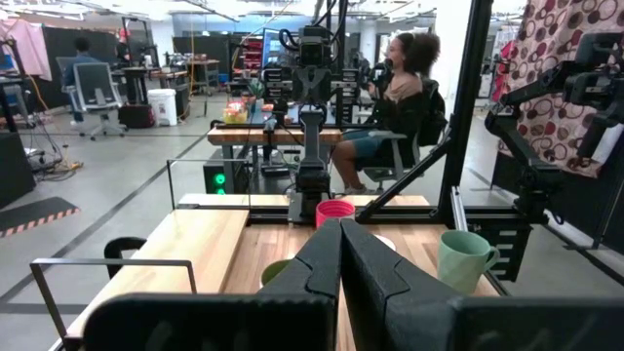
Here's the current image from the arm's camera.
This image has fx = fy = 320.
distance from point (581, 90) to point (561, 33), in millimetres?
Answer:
2305 millimetres
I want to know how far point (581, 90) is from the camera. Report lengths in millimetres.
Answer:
625 millimetres
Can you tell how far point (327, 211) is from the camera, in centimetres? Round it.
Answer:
72 centimetres
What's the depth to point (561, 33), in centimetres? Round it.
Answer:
231 centimetres
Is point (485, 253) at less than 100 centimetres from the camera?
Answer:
yep
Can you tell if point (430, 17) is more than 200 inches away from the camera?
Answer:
nope
